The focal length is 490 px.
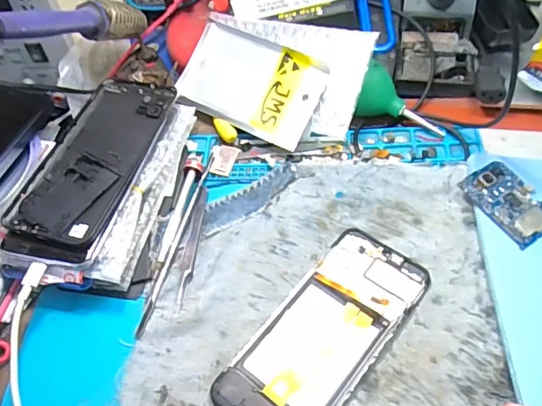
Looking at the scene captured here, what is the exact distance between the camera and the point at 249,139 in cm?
44.0

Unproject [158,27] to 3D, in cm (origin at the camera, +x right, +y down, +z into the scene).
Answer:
(-12.1, -18.9, 52.9)

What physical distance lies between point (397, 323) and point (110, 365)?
0.640 feet

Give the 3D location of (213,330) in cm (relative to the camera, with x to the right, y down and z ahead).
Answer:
(-4.0, 8.9, 34.2)

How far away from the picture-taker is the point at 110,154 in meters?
0.386

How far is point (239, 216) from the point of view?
15.60 inches

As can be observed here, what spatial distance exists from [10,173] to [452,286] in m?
0.348

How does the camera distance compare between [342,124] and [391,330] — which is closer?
[391,330]

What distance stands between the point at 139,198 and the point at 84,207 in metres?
0.041

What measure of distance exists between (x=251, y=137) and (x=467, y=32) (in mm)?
236

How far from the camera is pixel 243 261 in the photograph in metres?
0.373

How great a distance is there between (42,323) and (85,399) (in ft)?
0.234

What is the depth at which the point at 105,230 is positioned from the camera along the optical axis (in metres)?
0.352

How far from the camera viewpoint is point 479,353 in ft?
1.039

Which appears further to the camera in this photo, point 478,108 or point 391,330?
point 478,108

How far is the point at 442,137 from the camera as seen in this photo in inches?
16.68

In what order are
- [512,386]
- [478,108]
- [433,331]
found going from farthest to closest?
[478,108]
[433,331]
[512,386]

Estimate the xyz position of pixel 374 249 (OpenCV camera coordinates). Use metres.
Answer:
(0.077, 0.035, 0.365)

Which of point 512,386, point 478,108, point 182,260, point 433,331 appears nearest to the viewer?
point 512,386

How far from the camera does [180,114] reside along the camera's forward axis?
1.418 feet

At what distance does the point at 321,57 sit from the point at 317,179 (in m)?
0.104

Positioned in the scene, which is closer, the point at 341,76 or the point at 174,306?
the point at 174,306

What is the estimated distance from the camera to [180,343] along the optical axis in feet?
1.112
